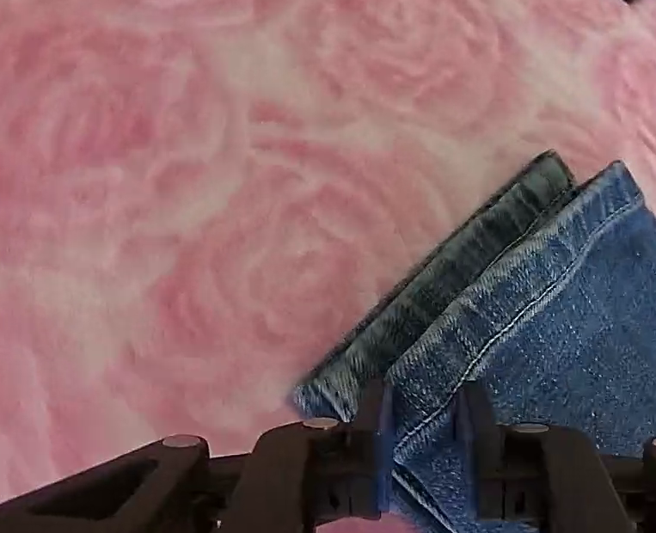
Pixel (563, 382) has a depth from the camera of 7.3 inches.
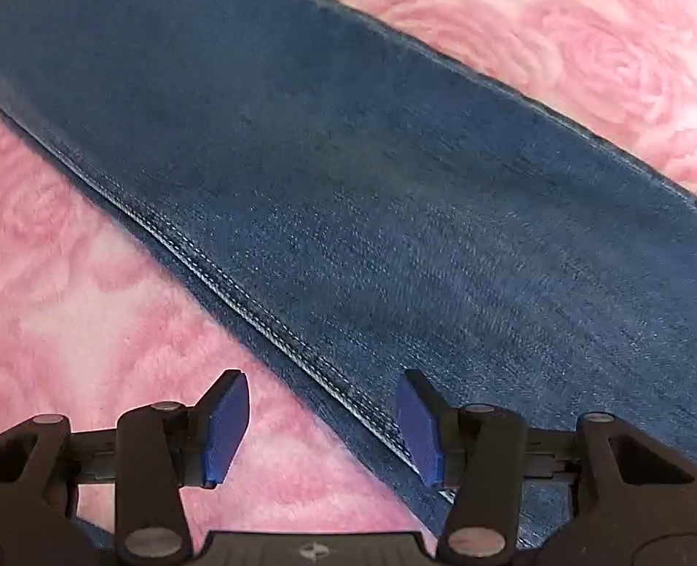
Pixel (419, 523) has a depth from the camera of 7.2 inches.
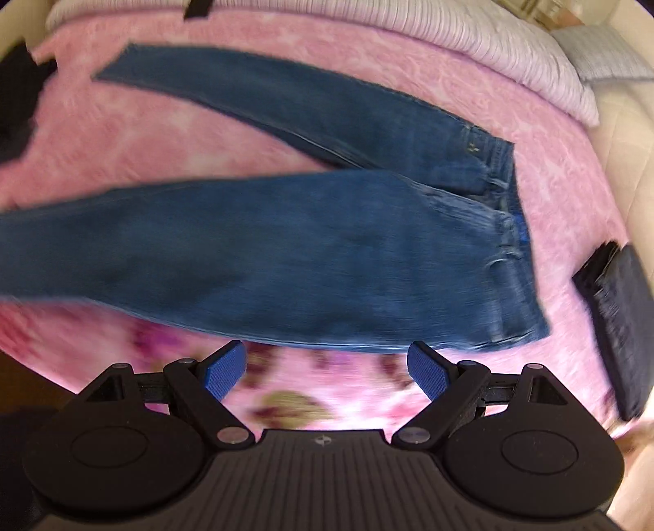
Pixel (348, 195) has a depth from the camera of 14.9 inches.
